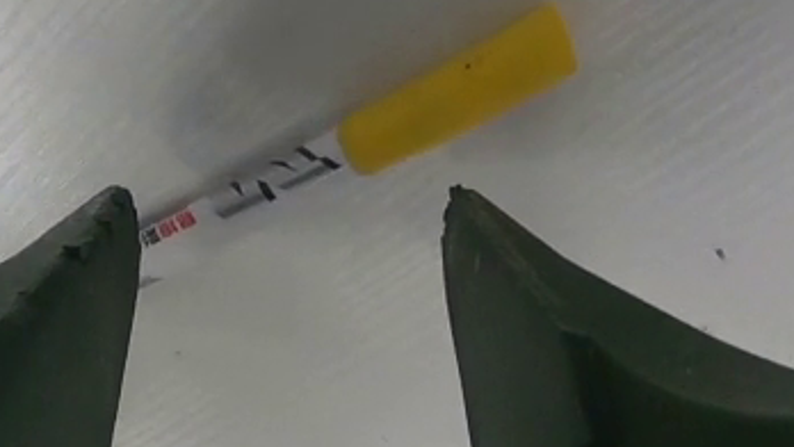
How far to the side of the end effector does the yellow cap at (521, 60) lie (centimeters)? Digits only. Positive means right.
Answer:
3.7
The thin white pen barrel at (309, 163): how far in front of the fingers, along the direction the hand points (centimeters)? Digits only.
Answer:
1.2
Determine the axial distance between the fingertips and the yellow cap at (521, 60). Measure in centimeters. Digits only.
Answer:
1.5
